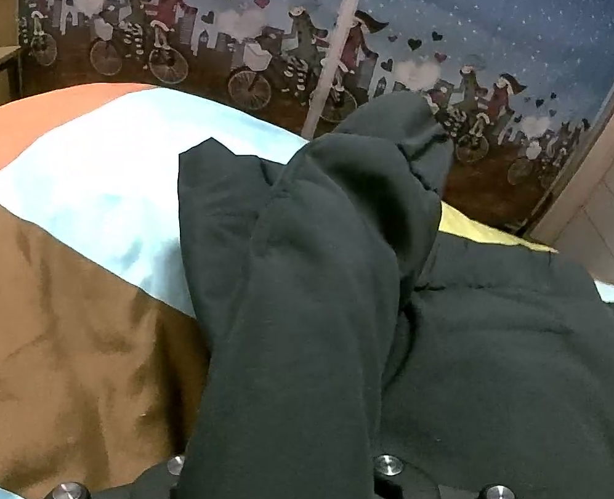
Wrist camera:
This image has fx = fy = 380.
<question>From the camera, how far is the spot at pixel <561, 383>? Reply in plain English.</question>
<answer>I'd say 0.133 m.</answer>
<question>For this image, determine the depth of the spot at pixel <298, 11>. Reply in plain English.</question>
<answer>About 0.634 m.</answer>
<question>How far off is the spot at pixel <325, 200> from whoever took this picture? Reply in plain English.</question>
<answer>Somewhere near 0.133 m.</answer>
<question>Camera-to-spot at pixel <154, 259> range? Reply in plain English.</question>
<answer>About 0.230 m.</answer>
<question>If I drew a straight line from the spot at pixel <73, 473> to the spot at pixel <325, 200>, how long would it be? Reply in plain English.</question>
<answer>approx 0.192 m</answer>
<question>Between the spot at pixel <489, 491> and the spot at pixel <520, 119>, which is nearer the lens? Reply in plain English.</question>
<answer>Pretty sure it's the spot at pixel <489, 491>.</answer>
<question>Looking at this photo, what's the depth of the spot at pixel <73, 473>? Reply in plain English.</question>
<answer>The spot at pixel <73, 473> sits about 0.150 m away.</answer>
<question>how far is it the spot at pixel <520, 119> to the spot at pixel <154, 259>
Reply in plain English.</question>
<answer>Somewhere around 0.917 m.</answer>
